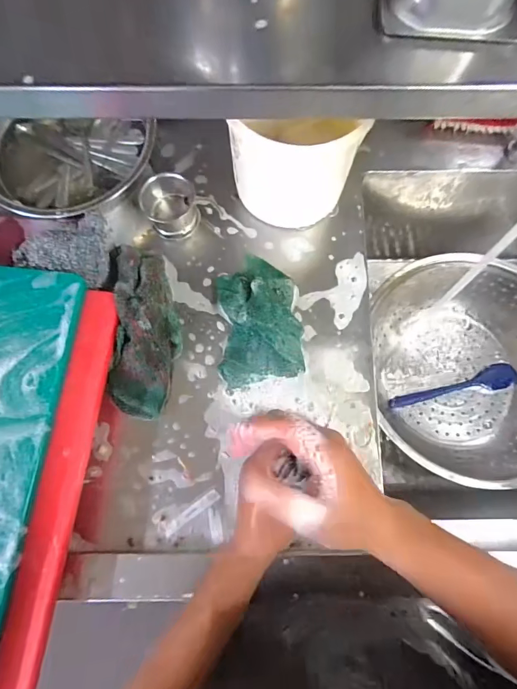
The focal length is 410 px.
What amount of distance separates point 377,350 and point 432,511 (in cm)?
34.8

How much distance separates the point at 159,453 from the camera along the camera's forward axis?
533 millimetres

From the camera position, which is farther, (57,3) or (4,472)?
(57,3)

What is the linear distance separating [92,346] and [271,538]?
0.310 metres

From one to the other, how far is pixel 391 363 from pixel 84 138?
2.248 ft

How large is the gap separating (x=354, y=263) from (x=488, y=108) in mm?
312

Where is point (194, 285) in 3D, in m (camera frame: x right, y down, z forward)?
(-0.091, -0.085, 0.592)

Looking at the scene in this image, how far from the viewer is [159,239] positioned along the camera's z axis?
0.623 meters

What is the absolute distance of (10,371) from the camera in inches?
19.42

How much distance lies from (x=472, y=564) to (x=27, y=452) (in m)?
0.450

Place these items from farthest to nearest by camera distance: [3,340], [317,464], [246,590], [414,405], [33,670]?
[414,405]
[3,340]
[33,670]
[246,590]
[317,464]

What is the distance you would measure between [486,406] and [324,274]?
504 millimetres

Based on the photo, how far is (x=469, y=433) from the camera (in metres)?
0.831

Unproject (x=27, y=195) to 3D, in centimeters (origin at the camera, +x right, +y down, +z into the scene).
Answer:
(-33.2, -21.4, 59.2)

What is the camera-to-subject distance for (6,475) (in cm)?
45.8

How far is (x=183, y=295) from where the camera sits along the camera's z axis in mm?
586

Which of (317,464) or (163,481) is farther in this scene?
(163,481)

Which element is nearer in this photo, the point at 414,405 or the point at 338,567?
the point at 338,567

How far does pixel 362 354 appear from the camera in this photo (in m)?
0.565

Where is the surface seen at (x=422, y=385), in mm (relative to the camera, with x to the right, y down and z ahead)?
(341, 85, 856)

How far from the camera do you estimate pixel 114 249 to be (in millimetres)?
597

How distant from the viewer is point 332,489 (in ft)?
0.960

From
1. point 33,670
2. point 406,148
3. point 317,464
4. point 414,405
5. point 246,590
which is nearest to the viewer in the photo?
point 317,464
